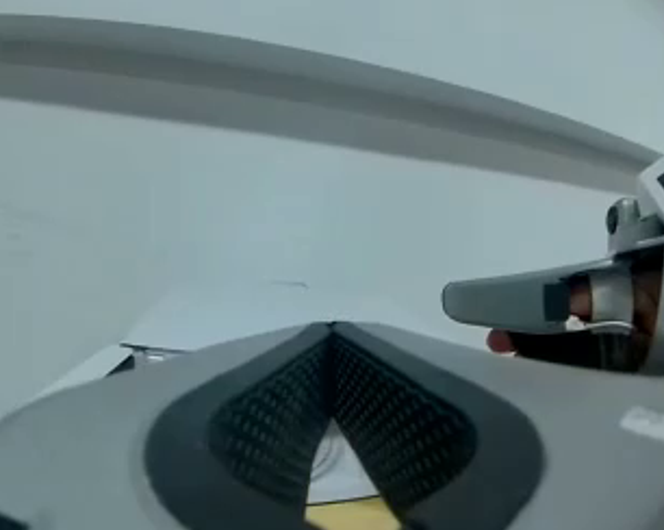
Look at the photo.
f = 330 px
Tell me the distance between the camera and the microwave at (222, 324). Round it. Tell me briefly. 47cm from the camera.
camera to point (300, 216) distance pls
Round it. Tell me briefly. That's 76cm.
i need the depth for point (432, 72)
Round it. Tell me briefly. Somewhere near 62cm.
What's the as-the-crow-flies distance from point (328, 135) to the microwave at (222, 324)? Round it. Tell me briefly. About 51cm.
